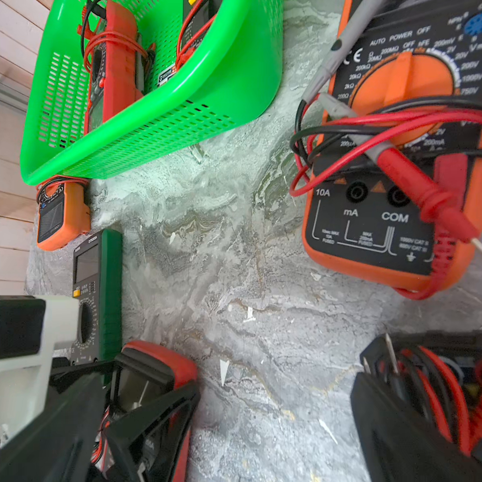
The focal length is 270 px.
Say how far the tool tip is from the dark green multimeter at x=96, y=345. (Unit: mm) Use a full sentence. Distance from the claw tips to the dark green multimeter at x=96, y=345 is estimated at 261 mm.
Say how far the tool tip is from the green basket at x=222, y=91. (Unit: mm) Use a full sentence. Distance from the claw tips to the green basket at x=222, y=91 is estimated at 173 mm.
Say how far the tool tip is from the orange meter at x=436, y=47. (Unit: mm) Use a full sentence. Distance from the claw tips to the orange meter at x=436, y=47 is estimated at 164 mm.
